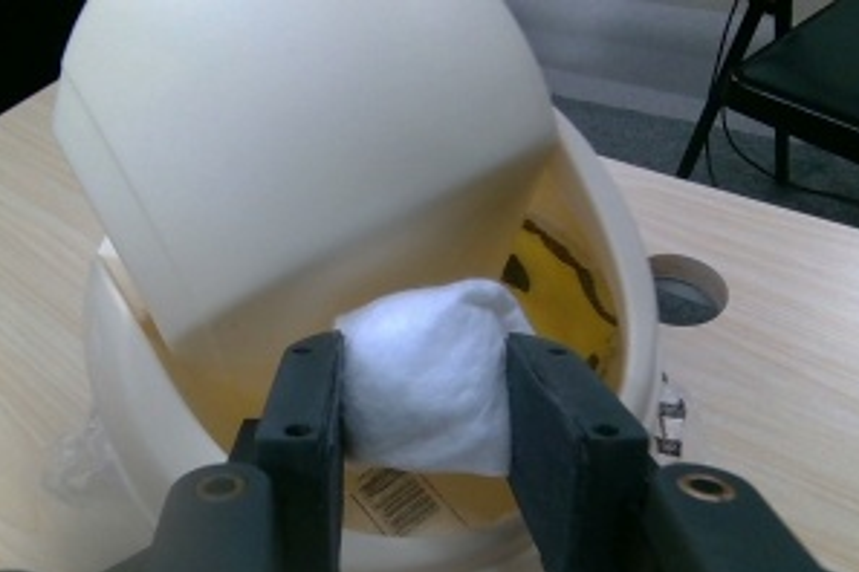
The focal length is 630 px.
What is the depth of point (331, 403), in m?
0.083
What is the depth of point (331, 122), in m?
0.108
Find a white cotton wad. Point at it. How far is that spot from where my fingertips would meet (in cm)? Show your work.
Where the fingertips would meet: pixel (418, 394), depth ≈ 11.2 cm
White cotton wad: pixel (423, 385), depth ≈ 9.6 cm
Ahead = object depth - fingertip depth = 9.6 - 11.2 = -1.6 cm
Right of the fingertips ≈ 0.0 cm
Down from the fingertips ≈ -0.2 cm
Straight-line distance = √(ahead² + right² + down²) = √((-1.6)² + 0.0² + (-0.2)²) = 1.6 cm
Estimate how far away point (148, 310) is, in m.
0.108
